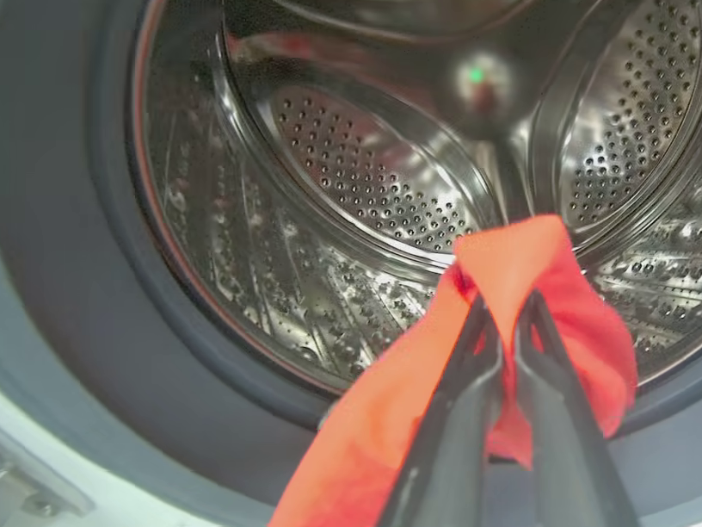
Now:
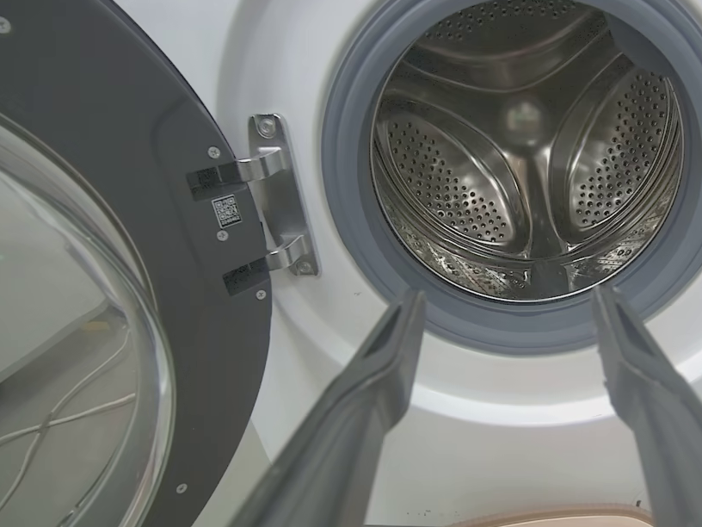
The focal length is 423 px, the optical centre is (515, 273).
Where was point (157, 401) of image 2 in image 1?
out of view
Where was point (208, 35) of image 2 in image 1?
out of view
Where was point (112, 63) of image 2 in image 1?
out of view
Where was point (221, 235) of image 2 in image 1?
out of view
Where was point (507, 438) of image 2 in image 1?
out of view
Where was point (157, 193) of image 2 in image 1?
out of view
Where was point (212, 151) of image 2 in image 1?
out of view
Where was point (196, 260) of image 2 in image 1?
out of view
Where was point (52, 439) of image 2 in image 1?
out of view
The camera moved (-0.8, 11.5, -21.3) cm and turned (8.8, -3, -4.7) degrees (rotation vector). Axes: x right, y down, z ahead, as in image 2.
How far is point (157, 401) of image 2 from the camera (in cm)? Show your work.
In image 1: out of view, so can't triangulate
Estimated depth ≈ 21.6 cm
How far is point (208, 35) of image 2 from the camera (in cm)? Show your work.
In image 1: out of view, so can't triangulate
Estimated depth ≈ 27.9 cm
